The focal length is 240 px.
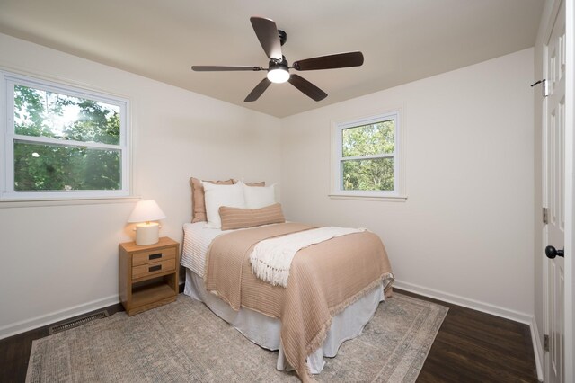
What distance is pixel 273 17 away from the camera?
5.74ft

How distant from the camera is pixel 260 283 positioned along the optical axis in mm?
1810

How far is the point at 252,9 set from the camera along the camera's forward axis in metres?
1.68

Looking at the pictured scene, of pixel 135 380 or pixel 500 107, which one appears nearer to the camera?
pixel 135 380

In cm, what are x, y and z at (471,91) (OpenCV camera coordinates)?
(186, -102, 242)

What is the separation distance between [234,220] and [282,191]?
5.57 feet

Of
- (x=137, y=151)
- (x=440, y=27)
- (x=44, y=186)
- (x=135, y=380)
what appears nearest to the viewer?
(x=135, y=380)

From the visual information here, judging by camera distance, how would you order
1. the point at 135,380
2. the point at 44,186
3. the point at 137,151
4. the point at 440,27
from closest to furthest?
the point at 135,380, the point at 440,27, the point at 44,186, the point at 137,151

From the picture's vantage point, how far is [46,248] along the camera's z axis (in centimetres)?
216

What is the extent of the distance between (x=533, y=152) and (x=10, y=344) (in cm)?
461

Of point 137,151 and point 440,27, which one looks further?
point 137,151

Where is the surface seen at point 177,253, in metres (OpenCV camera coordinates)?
(-1.18, 0.66, 2.56)

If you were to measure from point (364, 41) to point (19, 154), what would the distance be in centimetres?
315

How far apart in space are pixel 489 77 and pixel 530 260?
5.73 feet

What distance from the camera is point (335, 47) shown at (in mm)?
2123

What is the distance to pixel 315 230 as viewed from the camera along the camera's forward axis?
8.33 feet

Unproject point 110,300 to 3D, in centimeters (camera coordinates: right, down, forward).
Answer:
(-186, 115, 251)

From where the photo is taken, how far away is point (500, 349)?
1.82m

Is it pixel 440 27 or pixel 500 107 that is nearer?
pixel 440 27

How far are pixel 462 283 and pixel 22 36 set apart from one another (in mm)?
4647

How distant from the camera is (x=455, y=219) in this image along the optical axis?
253cm

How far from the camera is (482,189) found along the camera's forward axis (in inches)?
93.0

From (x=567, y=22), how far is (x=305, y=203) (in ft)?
10.7
